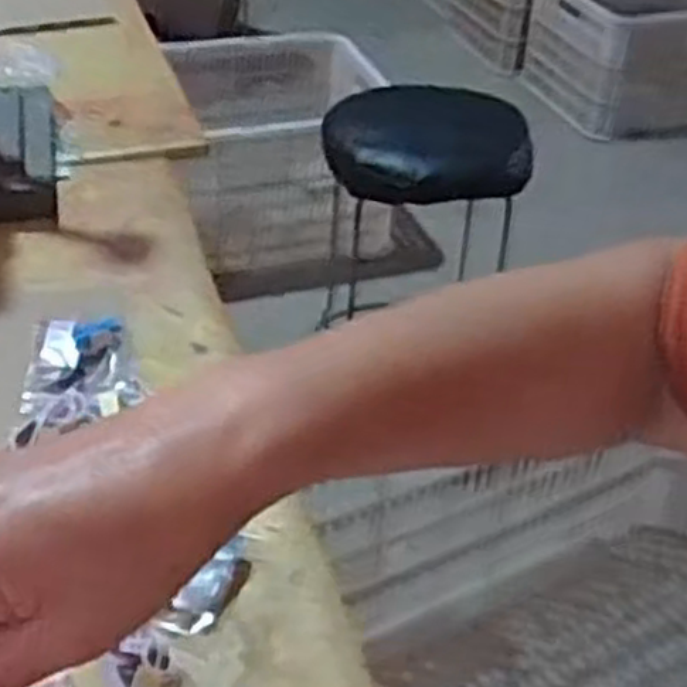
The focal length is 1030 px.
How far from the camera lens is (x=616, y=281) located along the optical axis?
414 mm

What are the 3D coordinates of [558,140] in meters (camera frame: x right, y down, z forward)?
(0.460, -0.434, 2.170)

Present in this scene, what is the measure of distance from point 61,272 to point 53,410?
162 mm

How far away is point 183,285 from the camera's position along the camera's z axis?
26.88 inches

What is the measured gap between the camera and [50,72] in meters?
0.889

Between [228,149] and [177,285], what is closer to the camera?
[177,285]

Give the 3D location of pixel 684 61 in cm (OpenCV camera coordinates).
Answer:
(67.9, -56.0, 200.1)

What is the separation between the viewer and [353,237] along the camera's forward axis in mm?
2004

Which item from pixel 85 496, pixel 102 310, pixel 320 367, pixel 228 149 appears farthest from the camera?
pixel 228 149

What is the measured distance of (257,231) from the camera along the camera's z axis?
1.943m

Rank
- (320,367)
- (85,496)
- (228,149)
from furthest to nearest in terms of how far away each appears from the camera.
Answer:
(228,149) → (320,367) → (85,496)

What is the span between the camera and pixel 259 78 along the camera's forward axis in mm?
2042

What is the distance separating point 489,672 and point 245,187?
3.830 ft

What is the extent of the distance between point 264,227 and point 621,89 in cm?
79.5

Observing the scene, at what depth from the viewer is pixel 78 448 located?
0.319 metres

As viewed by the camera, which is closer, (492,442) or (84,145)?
(492,442)

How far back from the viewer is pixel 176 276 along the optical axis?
2.257ft

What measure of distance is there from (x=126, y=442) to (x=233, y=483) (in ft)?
0.114

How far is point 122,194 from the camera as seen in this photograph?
2.541ft

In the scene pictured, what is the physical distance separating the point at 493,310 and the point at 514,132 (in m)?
1.063

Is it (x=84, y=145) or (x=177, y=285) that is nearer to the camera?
(x=177, y=285)

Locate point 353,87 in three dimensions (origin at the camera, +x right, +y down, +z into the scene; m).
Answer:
(0.020, -0.529, 2.080)

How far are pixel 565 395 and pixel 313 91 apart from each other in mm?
1759
